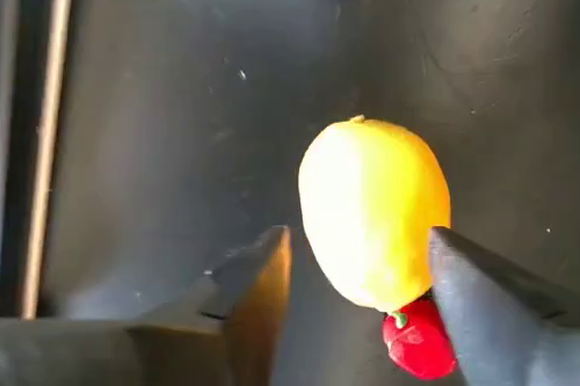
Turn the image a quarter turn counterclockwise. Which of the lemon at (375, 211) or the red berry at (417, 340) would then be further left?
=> The lemon.
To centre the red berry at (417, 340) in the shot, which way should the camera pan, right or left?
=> Right.
